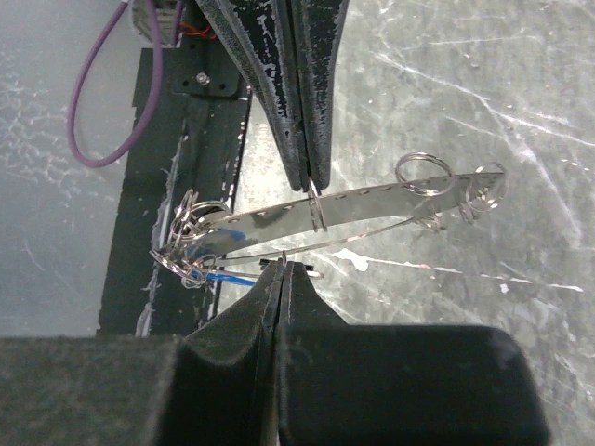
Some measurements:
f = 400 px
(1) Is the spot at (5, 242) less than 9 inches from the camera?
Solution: nope
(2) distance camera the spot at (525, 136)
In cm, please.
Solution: about 35.8 centimetres
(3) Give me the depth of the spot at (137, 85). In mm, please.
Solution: about 424 millimetres
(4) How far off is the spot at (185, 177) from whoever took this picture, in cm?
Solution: about 40.6 centimetres
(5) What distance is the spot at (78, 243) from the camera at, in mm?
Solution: about 418 millimetres
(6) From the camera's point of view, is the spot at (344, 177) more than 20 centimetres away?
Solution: yep
